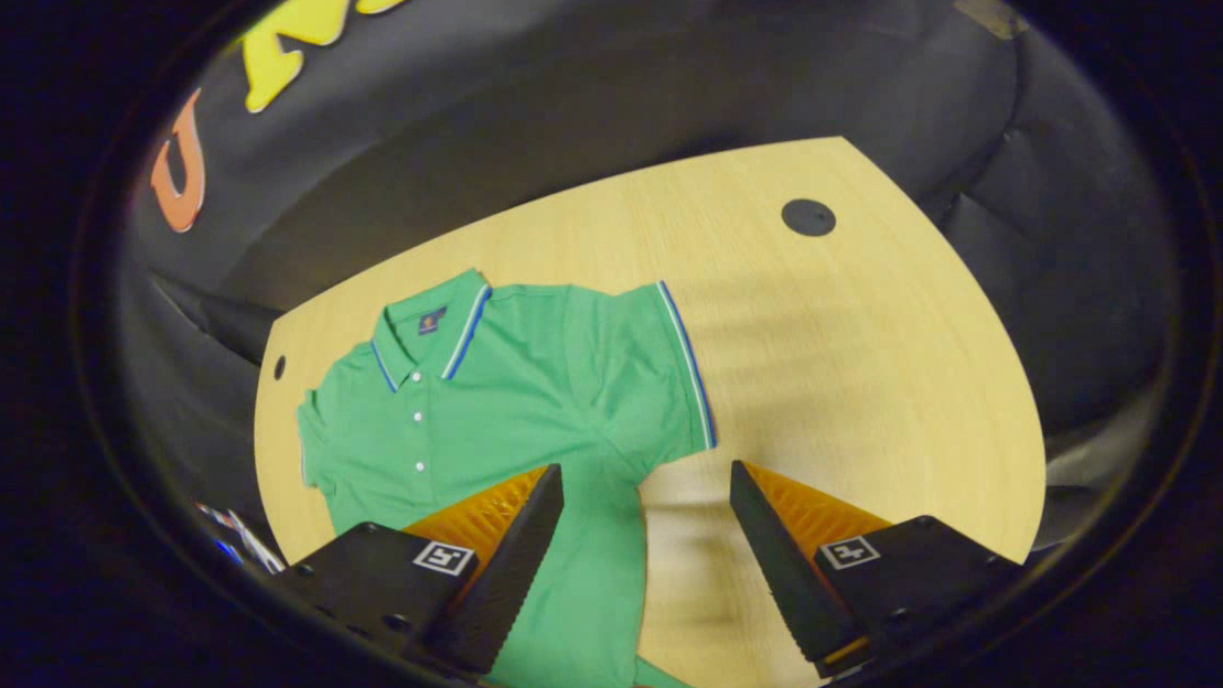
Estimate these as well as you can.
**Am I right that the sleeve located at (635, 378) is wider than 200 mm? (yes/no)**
No.

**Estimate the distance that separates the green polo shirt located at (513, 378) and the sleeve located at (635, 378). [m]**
I'd say 0.102 m.

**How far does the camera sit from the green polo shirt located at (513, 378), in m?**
Roughly 0.276 m from the viewpoint.

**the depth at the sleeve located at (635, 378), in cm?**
Around 26.1 cm.

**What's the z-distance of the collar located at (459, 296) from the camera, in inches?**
Its depth is about 13.5 in.

